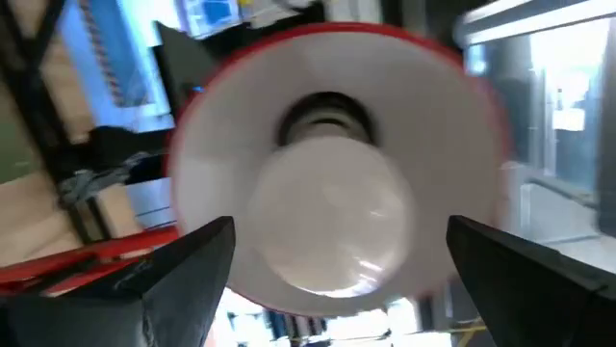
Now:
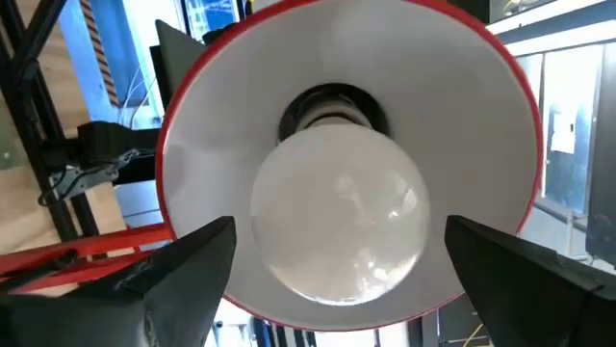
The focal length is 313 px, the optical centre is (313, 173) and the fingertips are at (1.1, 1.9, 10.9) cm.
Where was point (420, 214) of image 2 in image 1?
[404, 215]
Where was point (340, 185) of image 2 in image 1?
[327, 191]
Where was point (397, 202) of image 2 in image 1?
[382, 205]
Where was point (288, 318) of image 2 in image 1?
[292, 308]
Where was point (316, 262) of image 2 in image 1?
[308, 255]
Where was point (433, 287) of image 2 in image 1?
[428, 274]
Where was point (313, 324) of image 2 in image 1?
[315, 312]
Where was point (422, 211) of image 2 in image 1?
[406, 212]
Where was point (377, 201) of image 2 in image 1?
[363, 204]
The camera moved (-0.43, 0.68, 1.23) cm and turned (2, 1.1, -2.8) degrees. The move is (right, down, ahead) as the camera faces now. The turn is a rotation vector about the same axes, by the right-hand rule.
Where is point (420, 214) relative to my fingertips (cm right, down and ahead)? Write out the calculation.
Same point in image 1: (404, 215)
Lens distortion: small
Corrected for the turn = (404, 215) rotated by (-2, -1.1, 2.8) degrees = (396, 230)
Disparity in x = 396 - 420 = -24 px
Pixels from centre = 396 - 313 = 83 px
Depth = (focal length * move right - pixels from centre * move ahead) / disparity = (313 * (-0.43) - 83 * 1.23) / (-24) = (-134.59 - 102.09) / (-24) = -236.68 / (-24) = 9.9 cm
Right of the camera = (x - centre x) * depth / focal length = (420 - 313) * 9.9 / 313 = 3.4 cm
Down from the camera = (y - centre y) * depth / focal length = (214 - 173) * 9.9 / 313 = 1.3 cm
Offset = (right, down, depth) - fingertips = (3.4, 1.3, 9.9) - (1.1, 1.9, 10.9) = (2.3, -0.6, -1.0) cm
If I closed now, would that point be between the fingertips? maybe
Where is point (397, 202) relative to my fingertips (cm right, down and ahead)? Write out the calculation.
Same point in image 1: (382, 205)
Lens distortion: small
Corrected for the turn = (382, 205) rotated by (-2, -1.1, 2.8) degrees = (374, 219)
Disparity in x = 374 - 397 = -23 px
Pixels from centre = 374 - 313 = 61 px
Depth = (focal length * move right - pixels from centre * move ahead) / disparity = (313 * (-0.43) - 61 * 1.23) / (-23) = (-134.59 - 75.03) / (-23) = -209.62 / (-23) = 9.1 cm
Right of the camera = (x - centre x) * depth / focal length = (397 - 313) * 9.1 / 313 = 2.4 cm
Down from the camera = (y - centre y) * depth / focal length = (202 - 173) * 9.1 / 313 = 0.8 cm
Offset = (right, down, depth) - fingertips = (2.4, 0.8, 9.1) - (1.1, 1.9, 10.9) = (1.3, -1.1, -1.8) cm
If I closed now, would that point be between the fingertips? maybe
